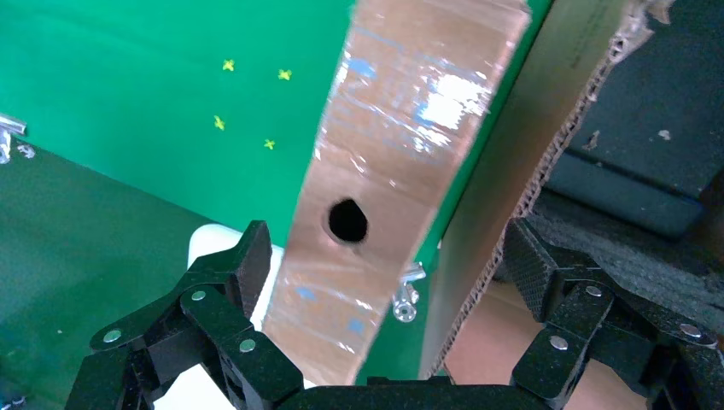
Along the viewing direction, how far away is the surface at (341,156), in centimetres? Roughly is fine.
14
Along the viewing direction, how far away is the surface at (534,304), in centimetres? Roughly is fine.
12
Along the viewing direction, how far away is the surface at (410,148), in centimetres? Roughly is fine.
13
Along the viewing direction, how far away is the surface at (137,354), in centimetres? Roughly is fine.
9
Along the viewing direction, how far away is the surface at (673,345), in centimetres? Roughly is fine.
9
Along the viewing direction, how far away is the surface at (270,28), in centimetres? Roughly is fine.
34
